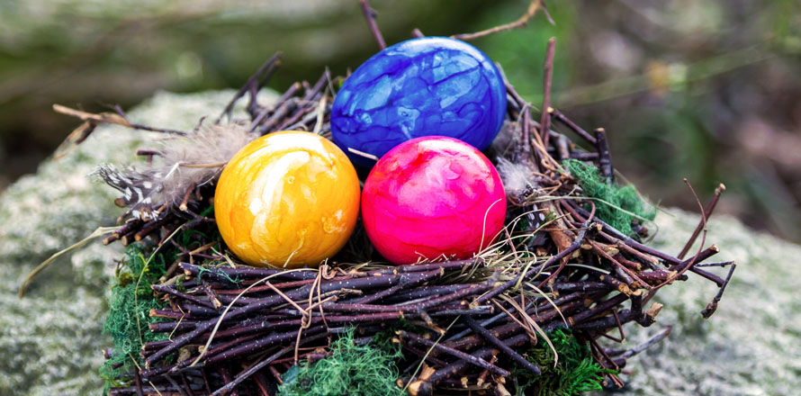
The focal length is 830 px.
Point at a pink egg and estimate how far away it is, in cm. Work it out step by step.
Location: (432, 201)
Edges: (362, 213), (502, 190)
Span in the image = sqrt((502 - 362)**2 + (213 - 190)**2) = 142 px
Actual span ~ 4.3 cm
Depth = focal length * actual span / span in the image = 830 * 4.3 / 142 = 25.1 cm
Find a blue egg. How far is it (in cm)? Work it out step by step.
Location: (419, 98)
Edges: (331, 116), (502, 80)
Span in the image = sqrt((502 - 331)**2 + (116 - 80)**2) = 175 px
Actual span ~ 5.7 cm
Depth = focal length * actual span / span in the image = 830 * 5.7 / 175 = 27.0 cm
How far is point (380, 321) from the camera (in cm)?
23.1
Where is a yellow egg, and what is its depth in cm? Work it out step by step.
Location: (286, 201)
Edges: (220, 228), (355, 172)
Span in the image = sqrt((355 - 220)**2 + (228 - 172)**2) = 146 px
Actual span ~ 4.4 cm
Depth = focal length * actual span / span in the image = 830 * 4.4 / 146 = 25.0 cm
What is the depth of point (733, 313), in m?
0.346
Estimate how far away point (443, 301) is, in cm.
22.8
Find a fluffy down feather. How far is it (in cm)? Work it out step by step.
Location: (175, 169)
Edges: (116, 202), (255, 133)
Span in the image = sqrt((255 - 116)**2 + (202 - 133)**2) = 155 px
Actual span ~ 5.0 cm
Depth = focal length * actual span / span in the image = 830 * 5.0 / 155 = 26.8 cm
